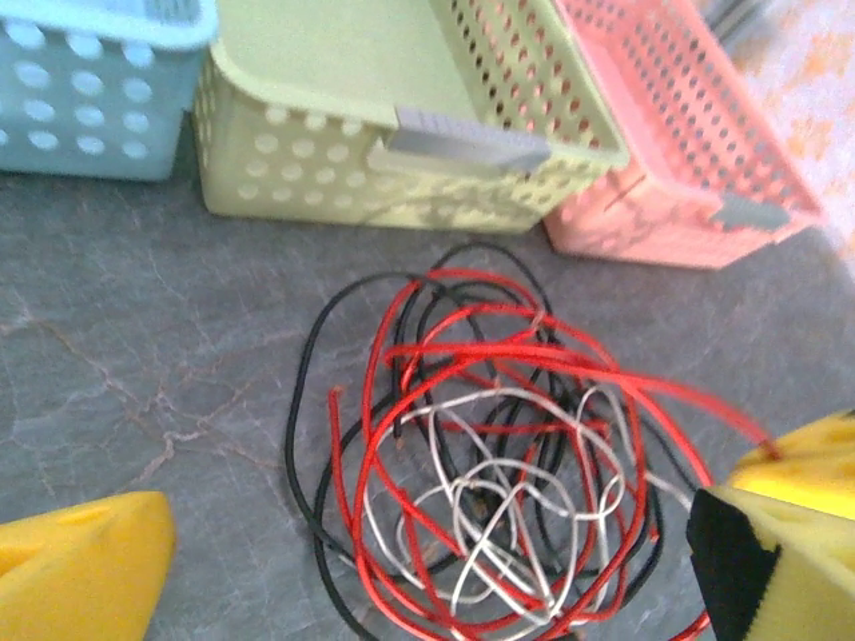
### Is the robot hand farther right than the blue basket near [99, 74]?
Yes

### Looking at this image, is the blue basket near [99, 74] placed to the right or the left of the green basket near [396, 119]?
Left

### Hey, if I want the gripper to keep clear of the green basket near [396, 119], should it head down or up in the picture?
Down

